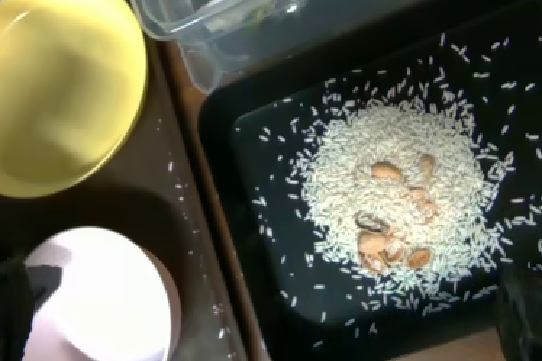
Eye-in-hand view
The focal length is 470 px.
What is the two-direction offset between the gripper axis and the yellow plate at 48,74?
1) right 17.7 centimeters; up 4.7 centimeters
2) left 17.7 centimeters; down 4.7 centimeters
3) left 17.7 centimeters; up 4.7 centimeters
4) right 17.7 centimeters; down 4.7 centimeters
2)
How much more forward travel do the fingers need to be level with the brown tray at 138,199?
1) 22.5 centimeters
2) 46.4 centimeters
1)
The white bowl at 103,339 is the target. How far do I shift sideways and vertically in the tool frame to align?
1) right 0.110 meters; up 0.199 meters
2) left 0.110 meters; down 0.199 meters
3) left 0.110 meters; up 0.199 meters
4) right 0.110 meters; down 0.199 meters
2)
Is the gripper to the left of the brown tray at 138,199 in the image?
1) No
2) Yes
1)
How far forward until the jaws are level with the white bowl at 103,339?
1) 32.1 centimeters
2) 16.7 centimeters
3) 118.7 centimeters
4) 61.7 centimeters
2)
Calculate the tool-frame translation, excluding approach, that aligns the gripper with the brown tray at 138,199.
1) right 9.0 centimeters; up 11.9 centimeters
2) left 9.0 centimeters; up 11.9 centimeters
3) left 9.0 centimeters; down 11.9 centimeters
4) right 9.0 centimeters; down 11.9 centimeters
3)
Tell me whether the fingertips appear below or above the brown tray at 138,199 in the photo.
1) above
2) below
2)
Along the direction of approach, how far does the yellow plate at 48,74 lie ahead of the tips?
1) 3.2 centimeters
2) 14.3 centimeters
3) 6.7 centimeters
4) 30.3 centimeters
4)
